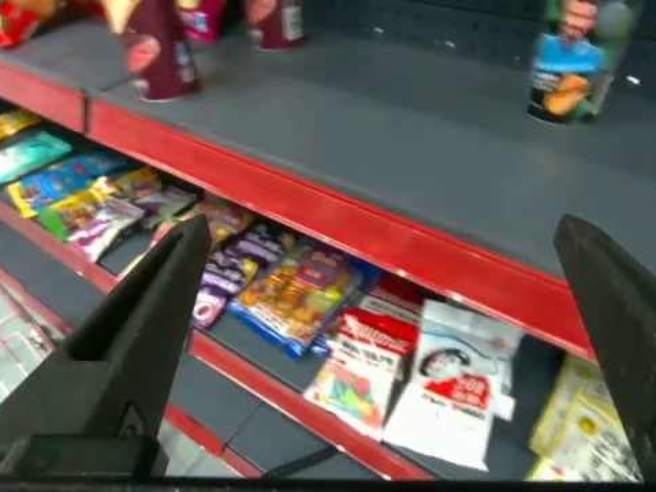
### the point at [207, 369] further from lens than the green can at [577, 62]
yes

### The point at [485, 186] — depth (centimetres)? Tell me briefly.
It's about 33.6 cm away.

### depth of the point at [10, 228]
Answer in centimetres. Tell me briefly.
Somewhere near 159.5 cm.

### Nearer to camera: the point at [245, 23], or the point at [345, 260]? Tell me briefly.
Looks like the point at [245, 23].

### In this photo, does the point at [617, 78] lie less than 70 cm from the point the shot was taken from?
yes

### What's the spatial distance between the point at [617, 78] and the green can at [577, 62] (centimetres)? Tell me briefly.
That's roughly 12.8 cm.

### If you stretched a string from the point at [207, 369] straight to the point at [529, 431], how long would it be (centimetres)? Tell me briefly.
Estimated: 79.4 cm.

### Tell me the distance between the camera and the point at [529, 431]. Answer in centimetres. Tell me briefly.
Estimated at 60.8 cm.

